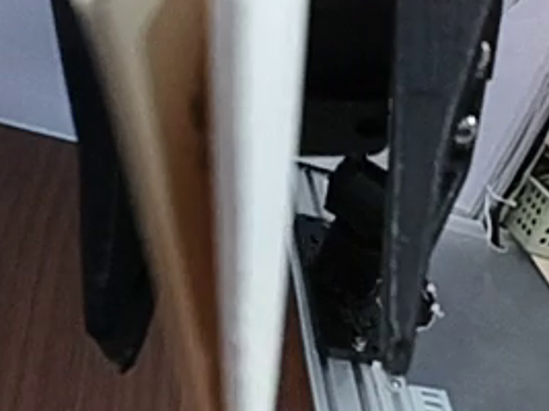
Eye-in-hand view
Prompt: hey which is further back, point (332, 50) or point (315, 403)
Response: point (315, 403)

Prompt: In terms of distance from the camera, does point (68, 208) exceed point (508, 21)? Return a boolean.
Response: False

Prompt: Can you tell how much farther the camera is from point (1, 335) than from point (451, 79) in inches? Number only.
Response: 13.8

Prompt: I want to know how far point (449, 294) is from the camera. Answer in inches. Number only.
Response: 28.1

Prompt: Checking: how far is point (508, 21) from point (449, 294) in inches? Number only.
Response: 12.5

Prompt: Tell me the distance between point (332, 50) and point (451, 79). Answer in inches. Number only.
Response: 2.1

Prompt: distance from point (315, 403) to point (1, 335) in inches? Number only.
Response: 9.6

